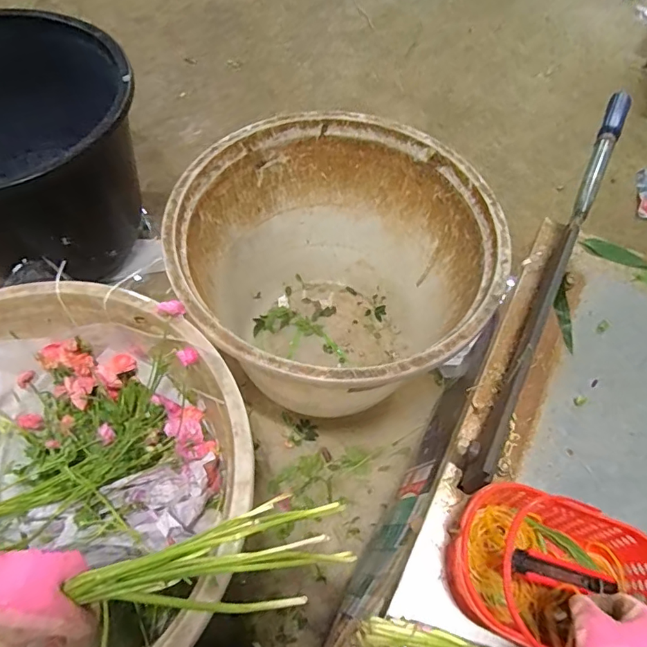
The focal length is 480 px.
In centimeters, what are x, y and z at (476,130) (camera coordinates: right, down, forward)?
(68.8, -86.8, 215.8)

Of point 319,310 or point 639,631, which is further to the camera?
point 319,310

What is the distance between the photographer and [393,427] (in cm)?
137.0

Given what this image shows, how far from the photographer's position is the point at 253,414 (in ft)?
4.523

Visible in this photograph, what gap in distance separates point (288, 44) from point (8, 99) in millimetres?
1250

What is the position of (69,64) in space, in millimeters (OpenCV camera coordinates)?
(-753, -768, 1422)

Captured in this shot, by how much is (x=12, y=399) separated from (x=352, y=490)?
0.851 metres

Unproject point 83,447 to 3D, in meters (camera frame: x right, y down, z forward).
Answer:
(-0.512, 0.265, 1.021)

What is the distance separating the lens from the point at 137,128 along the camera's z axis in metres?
1.905

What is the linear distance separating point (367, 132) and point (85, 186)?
0.927 m

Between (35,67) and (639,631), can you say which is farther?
(35,67)

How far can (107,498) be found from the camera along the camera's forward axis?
0.945m

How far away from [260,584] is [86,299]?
81.9cm

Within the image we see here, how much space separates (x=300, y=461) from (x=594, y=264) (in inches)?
35.36

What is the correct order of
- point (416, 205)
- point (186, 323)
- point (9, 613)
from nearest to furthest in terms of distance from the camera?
point (9, 613)
point (186, 323)
point (416, 205)

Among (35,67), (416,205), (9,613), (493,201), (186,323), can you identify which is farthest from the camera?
(35,67)

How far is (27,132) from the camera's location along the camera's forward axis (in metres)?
1.593

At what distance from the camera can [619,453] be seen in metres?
0.585

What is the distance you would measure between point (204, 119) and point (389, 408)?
1.439 metres

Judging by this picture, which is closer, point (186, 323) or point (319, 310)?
point (186, 323)

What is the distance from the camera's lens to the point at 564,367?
0.641m

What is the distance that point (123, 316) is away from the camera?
3.081 ft

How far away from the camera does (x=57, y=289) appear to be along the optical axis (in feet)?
3.028
